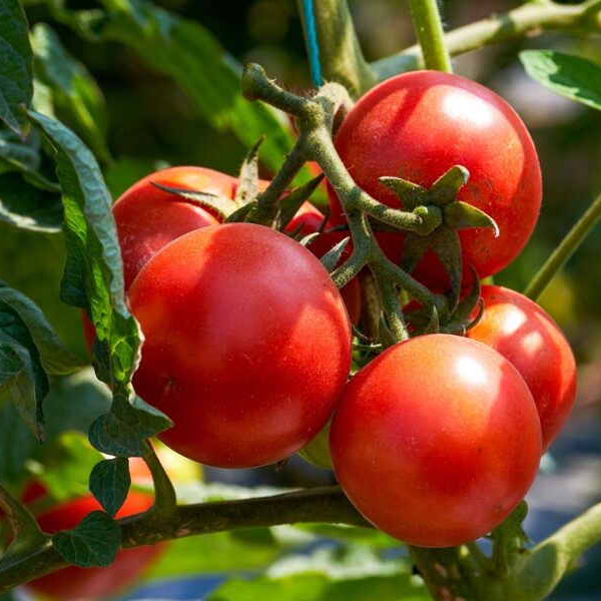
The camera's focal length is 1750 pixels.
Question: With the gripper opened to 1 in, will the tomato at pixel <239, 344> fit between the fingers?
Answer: Nope.

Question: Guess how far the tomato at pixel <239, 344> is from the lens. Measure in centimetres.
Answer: 46.8 cm.

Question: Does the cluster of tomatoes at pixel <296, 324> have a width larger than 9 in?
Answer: Nope.

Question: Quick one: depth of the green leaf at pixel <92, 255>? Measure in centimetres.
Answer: 47.5 cm.

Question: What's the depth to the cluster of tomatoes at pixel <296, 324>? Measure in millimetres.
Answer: 471 mm.

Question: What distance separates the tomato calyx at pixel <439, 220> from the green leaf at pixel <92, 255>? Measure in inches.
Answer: 3.8 in.

